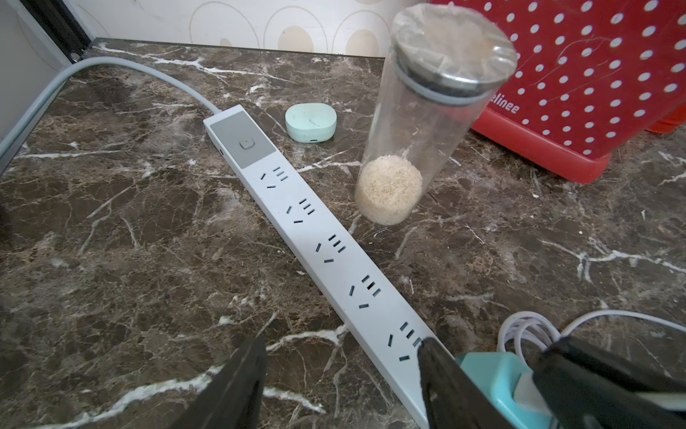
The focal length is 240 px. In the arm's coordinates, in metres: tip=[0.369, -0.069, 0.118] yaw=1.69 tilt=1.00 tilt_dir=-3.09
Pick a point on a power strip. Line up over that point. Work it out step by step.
Power strip: pixel (319, 237)
Going straight down, the gripper lands at: (326, 357)
Error right in the image: about -0.009 m
Error up in the image: about 0.082 m
Image right, in the arm's axes = (cos(yaw), sin(yaw)) = (cos(1.69), sin(1.69)) = (-0.119, 0.993)
Image up, in the arm's axes = (-sin(yaw), cos(yaw)) = (-0.993, -0.119)
Move = error right * image right + error up * image up = -0.009 * (-0.119, 0.993) + 0.082 * (-0.993, -0.119) = (-0.080, -0.019) m
Target = tip + move = (0.369, -0.069) + (-0.080, -0.019) = (0.289, -0.088) m
Distance to move = sqrt((-0.080)^2 + (-0.019)^2) = 0.082 m
Lined up before the move (within 0.02 m)? 0.082 >= 0.02, so no
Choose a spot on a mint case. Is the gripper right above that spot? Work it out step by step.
Mint case: pixel (311, 123)
Going straight down, the gripper lands at: (326, 357)
Error right in the image: about -0.025 m
Error up in the image: about 0.215 m
Image right, in the arm's axes = (cos(yaw), sin(yaw)) = (cos(1.69), sin(1.69)) = (-0.119, 0.993)
Image up, in the arm's axes = (-sin(yaw), cos(yaw)) = (-0.993, -0.119)
Move = error right * image right + error up * image up = -0.025 * (-0.119, 0.993) + 0.215 * (-0.993, -0.119) = (-0.211, -0.050) m
Target = tip + move = (0.369, -0.069) + (-0.211, -0.050) = (0.158, -0.119) m
Distance to move = sqrt((-0.211)^2 + (-0.050)^2) = 0.217 m
Lined up (within 0.02 m)? 0.217 >= 0.02, so no
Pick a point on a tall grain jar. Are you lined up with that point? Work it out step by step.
Tall grain jar: pixel (409, 148)
Going straight down, the gripper lands at: (326, 357)
Error right in the image: about 0.046 m
Error up in the image: about 0.110 m
Image right, in the arm's axes = (cos(yaw), sin(yaw)) = (cos(1.69), sin(1.69)) = (-0.119, 0.993)
Image up, in the arm's axes = (-sin(yaw), cos(yaw)) = (-0.993, -0.119)
Move = error right * image right + error up * image up = 0.046 * (-0.119, 0.993) + 0.110 * (-0.993, -0.119) = (-0.115, 0.033) m
Target = tip + move = (0.369, -0.069) + (-0.115, 0.033) = (0.254, -0.036) m
Distance to move = sqrt((-0.115)^2 + 0.033^2) = 0.120 m
Lined up (within 0.02 m)? 0.120 >= 0.02, so no
